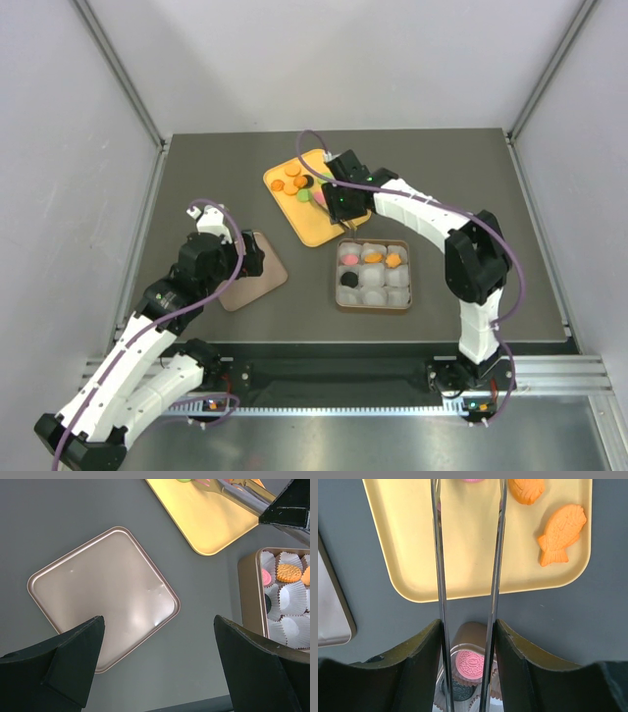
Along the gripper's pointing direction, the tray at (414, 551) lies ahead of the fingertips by 103 millimetres.
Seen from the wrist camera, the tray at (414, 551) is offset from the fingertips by 64 millimetres left.
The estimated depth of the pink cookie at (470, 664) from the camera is 237 millimetres.
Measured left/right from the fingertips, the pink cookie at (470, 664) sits 1 millimetre right.
